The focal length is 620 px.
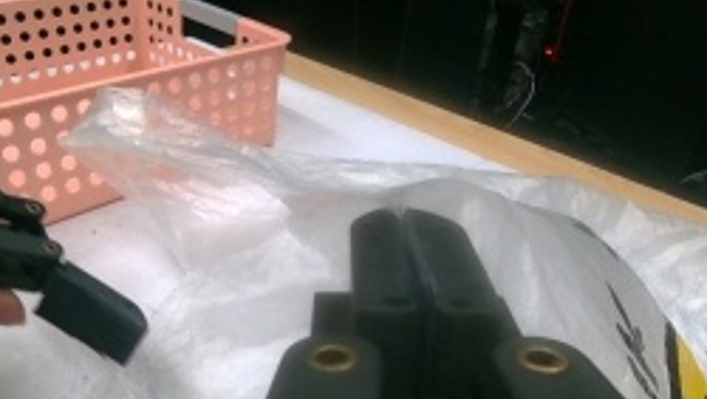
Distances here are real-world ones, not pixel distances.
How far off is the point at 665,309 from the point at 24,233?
0.312 m

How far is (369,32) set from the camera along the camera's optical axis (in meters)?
1.688

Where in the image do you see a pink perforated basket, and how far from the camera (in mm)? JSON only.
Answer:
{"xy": [106, 32], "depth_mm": 556}

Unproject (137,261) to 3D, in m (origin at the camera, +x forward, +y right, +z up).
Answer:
(0.347, -0.123, -0.036)

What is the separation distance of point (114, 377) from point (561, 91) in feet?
5.966

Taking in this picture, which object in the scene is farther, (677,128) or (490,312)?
(677,128)

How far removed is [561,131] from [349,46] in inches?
27.98

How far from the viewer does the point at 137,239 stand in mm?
364

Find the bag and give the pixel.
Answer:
[603, 273]

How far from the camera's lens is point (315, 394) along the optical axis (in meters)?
0.064

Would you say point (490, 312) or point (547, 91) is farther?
point (547, 91)

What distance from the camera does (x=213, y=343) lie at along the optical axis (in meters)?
0.293

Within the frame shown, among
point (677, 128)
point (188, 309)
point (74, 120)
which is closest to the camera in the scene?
point (188, 309)

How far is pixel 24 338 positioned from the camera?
0.947 ft

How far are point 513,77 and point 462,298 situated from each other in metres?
1.970

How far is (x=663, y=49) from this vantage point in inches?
63.58

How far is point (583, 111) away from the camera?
72.56 inches

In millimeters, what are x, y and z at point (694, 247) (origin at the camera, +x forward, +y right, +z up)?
(350, 195, -28)

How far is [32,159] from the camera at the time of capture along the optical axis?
0.345 meters
